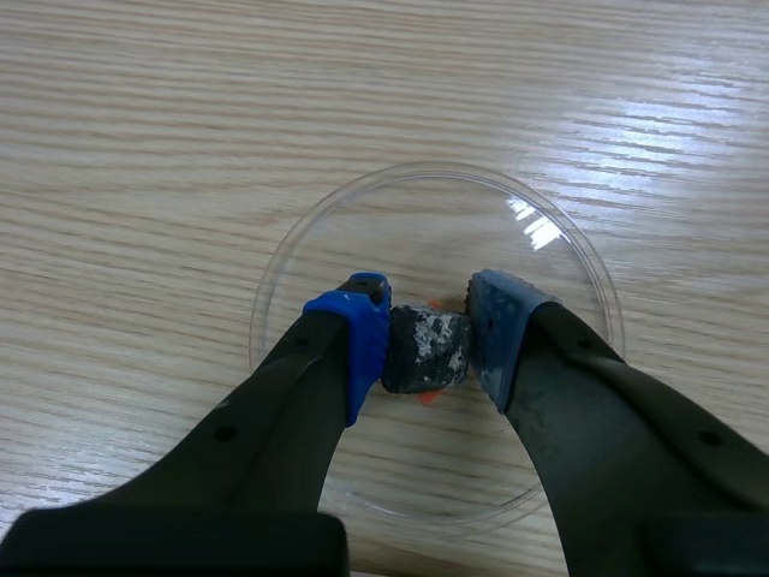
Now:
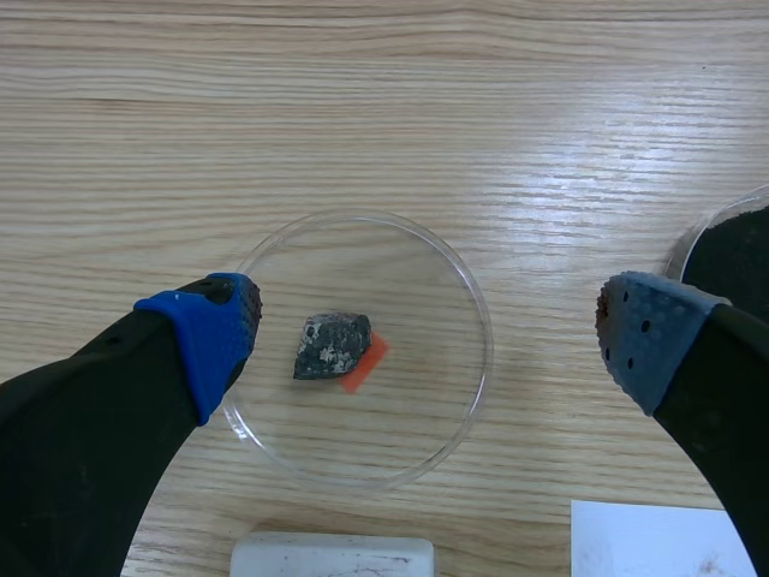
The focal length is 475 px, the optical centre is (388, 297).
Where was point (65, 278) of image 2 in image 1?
[69, 220]
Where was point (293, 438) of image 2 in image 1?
[350, 453]
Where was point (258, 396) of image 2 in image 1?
hidden
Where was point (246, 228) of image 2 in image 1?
[306, 177]
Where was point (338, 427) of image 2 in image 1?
[408, 446]
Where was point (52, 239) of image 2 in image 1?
[53, 168]
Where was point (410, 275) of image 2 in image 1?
[518, 260]
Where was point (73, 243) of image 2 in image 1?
[80, 175]
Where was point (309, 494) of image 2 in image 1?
[365, 524]
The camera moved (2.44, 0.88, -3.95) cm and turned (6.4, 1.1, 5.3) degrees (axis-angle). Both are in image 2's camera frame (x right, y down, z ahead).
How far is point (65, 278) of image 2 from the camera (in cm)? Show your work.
Same point in image 1: (69, 220)
Lens distortion: small
Corrected for the turn = (69, 220) rotated by (-6.4, -1.1, -5.3) degrees = (55, 303)
Disparity in y = 303 - 278 = 25 px
Pixels from centre = 303 - 297 = 6 px
Depth = (focal length * move down - pixels from centre * move ahead) / disparity = (475 * 0.88 - 6 * (-3.95)) / 25 = (418 - (-23.7)) / 25 = 441.7 / 25 = 17.7 cm
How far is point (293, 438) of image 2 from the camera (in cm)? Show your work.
Same point in image 1: (350, 453)
Lens distortion: small
Corrected for the turn = (350, 453) rotated by (-6.4, -1.1, -5.3) degrees = (357, 518)
Disparity in y = 518 - 438 = 80 px
Pixels from centre = 518 - 297 = 221 px
Depth = (focal length * move down - pixels from centre * move ahead) / disparity = (475 * 0.88 - 221 * (-3.95)) / 80 = (418 - (-872.95)) / 80 = 1290.95 / 80 = 16.1 cm
